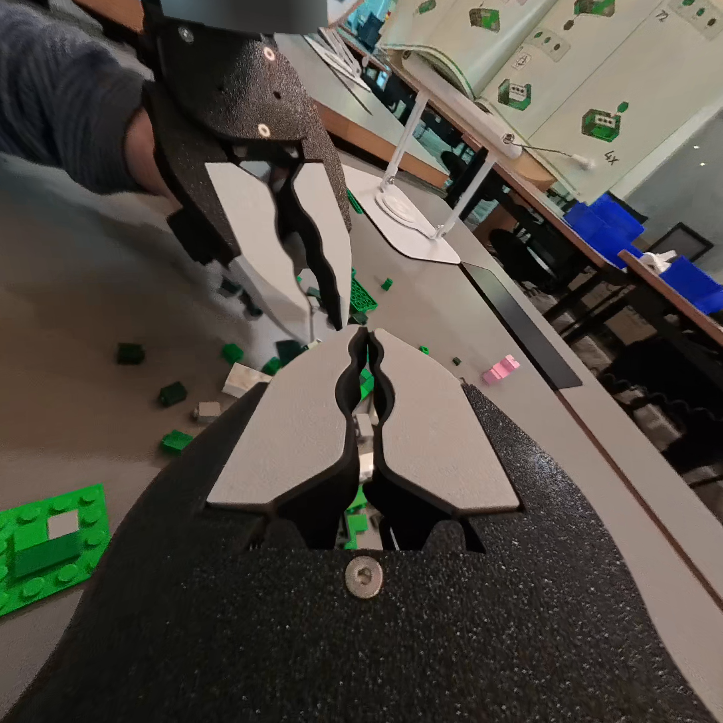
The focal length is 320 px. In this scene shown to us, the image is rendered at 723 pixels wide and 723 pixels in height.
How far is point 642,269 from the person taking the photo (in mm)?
1295

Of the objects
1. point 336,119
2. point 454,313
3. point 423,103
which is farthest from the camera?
point 336,119

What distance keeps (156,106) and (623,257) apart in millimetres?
1727

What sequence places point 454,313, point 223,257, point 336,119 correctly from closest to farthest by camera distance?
point 223,257, point 454,313, point 336,119

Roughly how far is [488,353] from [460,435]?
1.084 ft

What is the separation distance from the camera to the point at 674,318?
130.6 cm

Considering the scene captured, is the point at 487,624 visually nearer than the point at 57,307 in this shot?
Yes

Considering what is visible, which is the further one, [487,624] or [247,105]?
[247,105]

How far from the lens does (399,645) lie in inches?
1.71

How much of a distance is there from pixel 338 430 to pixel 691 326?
1.81 m

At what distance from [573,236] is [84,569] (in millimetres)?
1848

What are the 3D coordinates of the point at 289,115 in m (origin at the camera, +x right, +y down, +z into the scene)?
(-0.037, -0.126, 0.161)

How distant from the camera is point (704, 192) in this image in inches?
103.72

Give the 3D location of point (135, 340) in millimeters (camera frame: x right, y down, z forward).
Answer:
(-123, -12, 177)

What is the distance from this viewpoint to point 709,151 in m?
2.61

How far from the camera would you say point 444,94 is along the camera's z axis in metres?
0.39

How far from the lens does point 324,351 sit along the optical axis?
4.27 inches

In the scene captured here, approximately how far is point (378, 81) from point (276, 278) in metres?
5.23

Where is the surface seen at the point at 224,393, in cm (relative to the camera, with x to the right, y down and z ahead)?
(-7.7, 1.7, 18.5)

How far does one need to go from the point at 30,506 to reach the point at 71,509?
1.2 cm

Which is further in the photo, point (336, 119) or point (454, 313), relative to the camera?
point (336, 119)

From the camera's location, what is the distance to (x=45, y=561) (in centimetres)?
11.1

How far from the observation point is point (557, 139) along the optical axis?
1.140 ft
